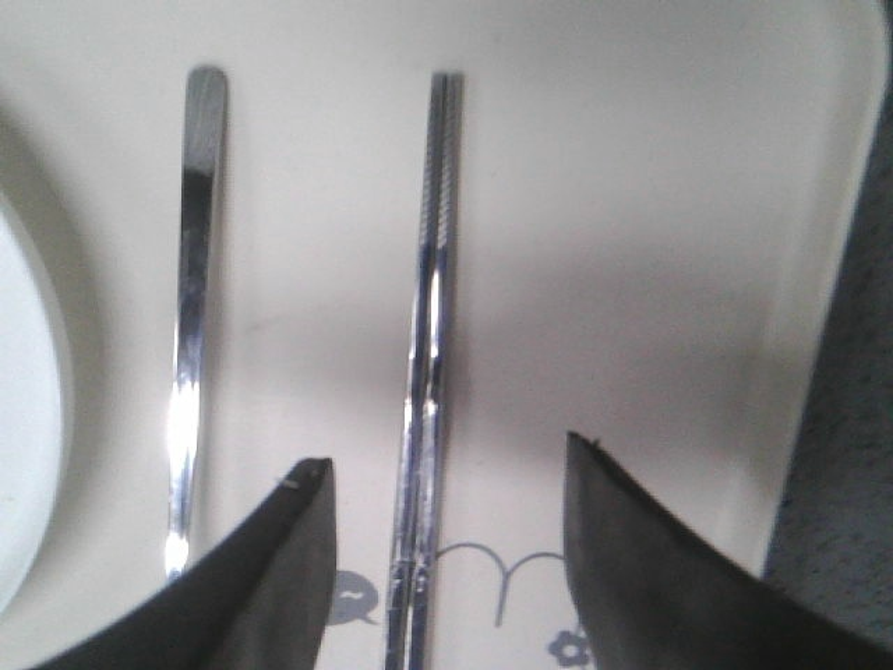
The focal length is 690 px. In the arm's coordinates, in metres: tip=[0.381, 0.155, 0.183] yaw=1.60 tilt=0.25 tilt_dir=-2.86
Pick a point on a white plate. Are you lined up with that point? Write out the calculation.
White plate: at (32, 408)
Where the gripper would land: (472, 411)
Gap right in the picture: about -0.110 m
Gap up in the picture: about 0.006 m
Picture right, in the arm's axes = (cos(yaw), sin(yaw)) = (cos(1.60), sin(1.60)) = (-0.029, 1.000)
Picture up, in the arm's axes = (-sin(yaw), cos(yaw)) = (-1.000, -0.029)
Move = gap right * picture right + gap up * picture up = -0.110 * (-0.029, 1.000) + 0.006 * (-1.000, -0.029) = (-0.003, -0.110) m
Target = tip + move = (0.381, 0.155) + (-0.003, -0.110) = (0.378, 0.045) m
Length of the move = sqrt((-0.003)^2 + (-0.110)^2) = 0.110 m
Lined up (within 0.02 m)? 0.110 >= 0.02, so no
